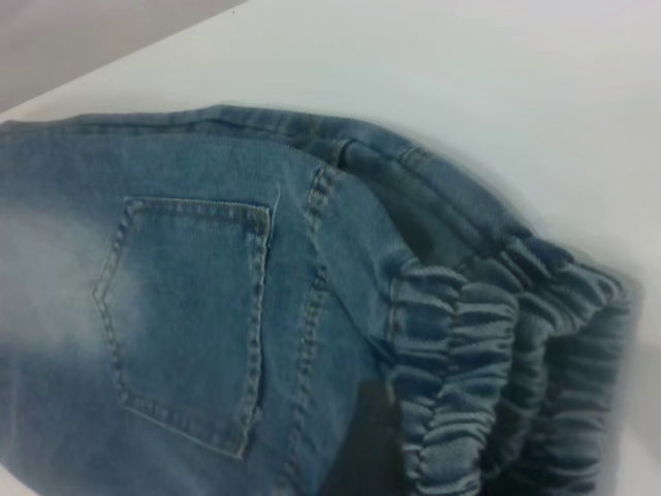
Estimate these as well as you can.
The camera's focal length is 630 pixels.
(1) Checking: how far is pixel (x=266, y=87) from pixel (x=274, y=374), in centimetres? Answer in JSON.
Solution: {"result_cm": 16.2}
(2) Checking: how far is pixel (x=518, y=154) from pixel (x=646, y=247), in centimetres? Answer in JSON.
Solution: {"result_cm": 6.0}
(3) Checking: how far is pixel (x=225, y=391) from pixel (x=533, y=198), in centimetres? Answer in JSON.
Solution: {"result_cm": 17.0}
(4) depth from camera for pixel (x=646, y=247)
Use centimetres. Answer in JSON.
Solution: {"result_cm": 20.7}
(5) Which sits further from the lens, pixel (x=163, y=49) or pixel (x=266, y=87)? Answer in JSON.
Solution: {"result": "pixel (x=163, y=49)"}
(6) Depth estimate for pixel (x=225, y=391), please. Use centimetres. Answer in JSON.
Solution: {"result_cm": 30.9}
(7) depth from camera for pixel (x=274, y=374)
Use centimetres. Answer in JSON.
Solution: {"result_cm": 28.5}
